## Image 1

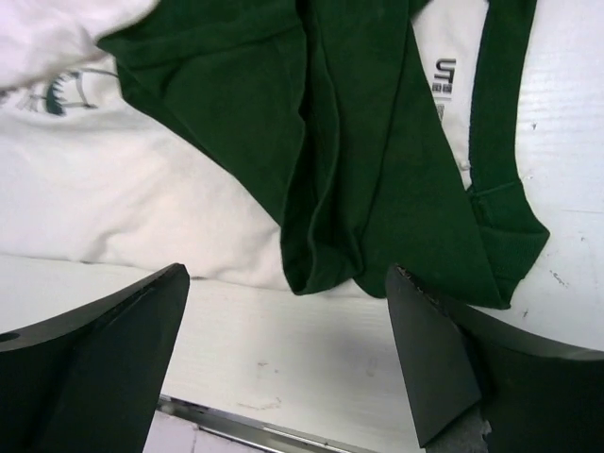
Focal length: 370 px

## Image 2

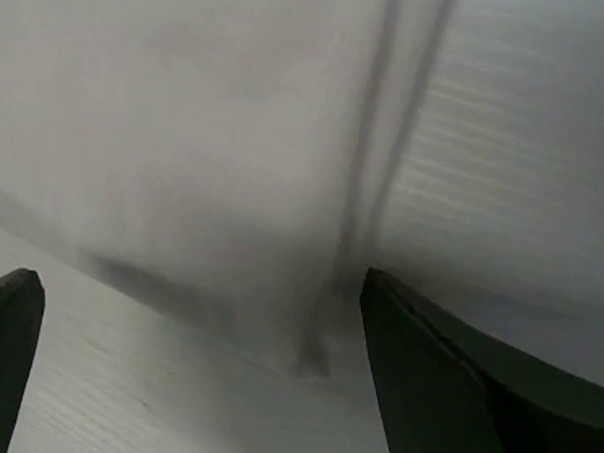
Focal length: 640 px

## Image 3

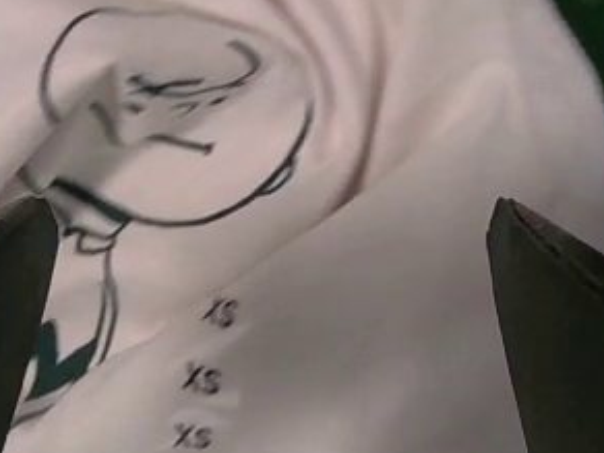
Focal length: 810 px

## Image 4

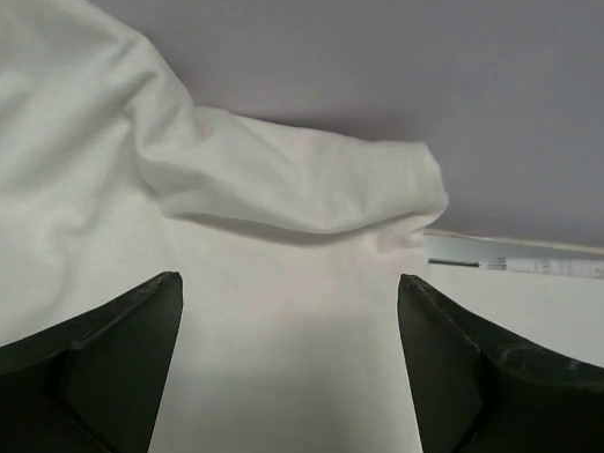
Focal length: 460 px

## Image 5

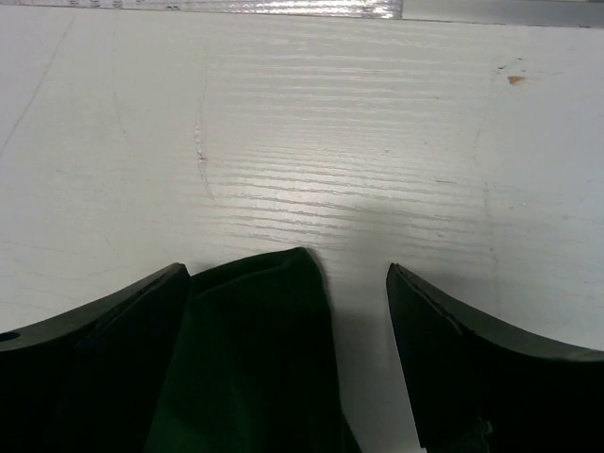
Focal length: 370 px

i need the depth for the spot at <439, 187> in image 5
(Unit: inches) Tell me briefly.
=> I'd estimate 5.7 inches.
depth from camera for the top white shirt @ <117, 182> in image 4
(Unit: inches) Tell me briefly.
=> About 8.3 inches.
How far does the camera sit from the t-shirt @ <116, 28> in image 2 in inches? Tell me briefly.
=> Its depth is about 6.4 inches.
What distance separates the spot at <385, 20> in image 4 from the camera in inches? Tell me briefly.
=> Somewhere near 6.8 inches.
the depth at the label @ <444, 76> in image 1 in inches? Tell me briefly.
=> Around 8.1 inches.
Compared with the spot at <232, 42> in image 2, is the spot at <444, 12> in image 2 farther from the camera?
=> no
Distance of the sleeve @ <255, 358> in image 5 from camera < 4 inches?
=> no
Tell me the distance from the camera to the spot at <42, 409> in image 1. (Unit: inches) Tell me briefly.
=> About 2.6 inches from the camera.
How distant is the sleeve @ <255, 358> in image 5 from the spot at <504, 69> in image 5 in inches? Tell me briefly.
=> approx 5.9 inches
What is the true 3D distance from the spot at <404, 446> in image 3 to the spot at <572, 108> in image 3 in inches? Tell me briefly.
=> approx 4.1 inches
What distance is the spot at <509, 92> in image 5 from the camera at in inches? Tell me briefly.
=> About 5.6 inches.
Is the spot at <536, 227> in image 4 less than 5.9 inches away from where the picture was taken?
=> no
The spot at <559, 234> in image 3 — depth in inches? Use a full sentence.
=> The camera is 5.0 inches from the spot at <559, 234> in image 3.
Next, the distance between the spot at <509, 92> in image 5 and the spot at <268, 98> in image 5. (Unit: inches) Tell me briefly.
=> I get 3.8 inches.
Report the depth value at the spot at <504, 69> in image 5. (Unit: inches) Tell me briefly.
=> Roughly 5.6 inches from the viewpoint.
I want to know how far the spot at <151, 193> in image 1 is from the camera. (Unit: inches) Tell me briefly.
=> It's roughly 11.0 inches from the lens.
